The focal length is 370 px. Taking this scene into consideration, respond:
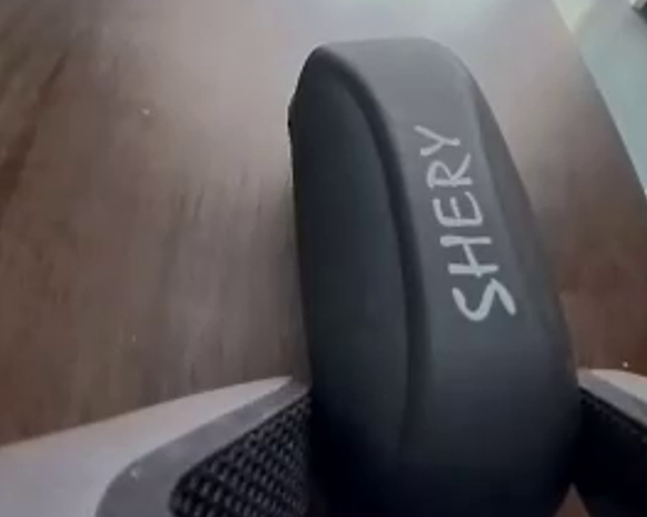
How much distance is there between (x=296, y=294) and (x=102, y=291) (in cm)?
6.7

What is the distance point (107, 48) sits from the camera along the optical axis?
16.7 centimetres

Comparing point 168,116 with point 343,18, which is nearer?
point 168,116

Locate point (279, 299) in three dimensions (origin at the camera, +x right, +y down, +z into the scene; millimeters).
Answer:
(-15, 14, 132)

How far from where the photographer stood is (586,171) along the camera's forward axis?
0.163 metres

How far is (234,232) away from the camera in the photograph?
0.456ft

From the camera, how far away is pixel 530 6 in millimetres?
222

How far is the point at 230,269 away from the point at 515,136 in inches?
5.88

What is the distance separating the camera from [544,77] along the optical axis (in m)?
0.188

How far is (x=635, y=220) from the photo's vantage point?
0.154 m

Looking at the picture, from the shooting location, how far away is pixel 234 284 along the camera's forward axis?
0.435ft

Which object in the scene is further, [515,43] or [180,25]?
[515,43]

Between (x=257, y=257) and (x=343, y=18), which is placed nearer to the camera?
(x=257, y=257)

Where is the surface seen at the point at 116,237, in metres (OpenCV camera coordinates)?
(-0.075, -0.006, 0.135)

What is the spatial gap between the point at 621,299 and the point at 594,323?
0.078 ft

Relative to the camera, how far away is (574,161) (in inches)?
6.47
